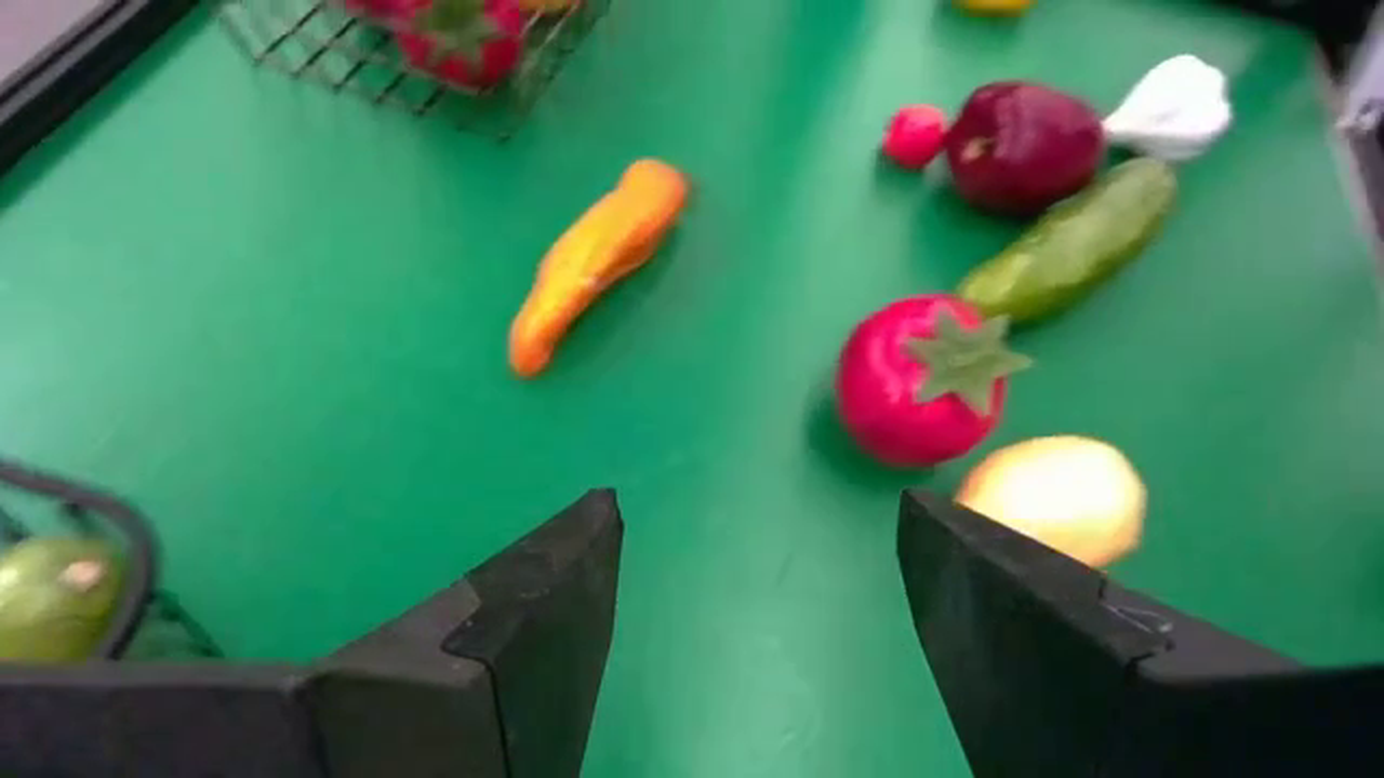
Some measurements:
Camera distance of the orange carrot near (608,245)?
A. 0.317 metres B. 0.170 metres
A. 0.317 metres
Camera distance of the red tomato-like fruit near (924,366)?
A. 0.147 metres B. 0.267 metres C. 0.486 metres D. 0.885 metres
B. 0.267 metres
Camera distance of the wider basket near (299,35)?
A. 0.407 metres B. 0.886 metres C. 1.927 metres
A. 0.407 metres
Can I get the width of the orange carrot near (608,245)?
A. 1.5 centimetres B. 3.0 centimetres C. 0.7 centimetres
B. 3.0 centimetres
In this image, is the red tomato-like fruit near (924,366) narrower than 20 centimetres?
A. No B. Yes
B. Yes
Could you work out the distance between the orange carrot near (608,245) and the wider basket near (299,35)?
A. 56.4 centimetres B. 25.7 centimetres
B. 25.7 centimetres
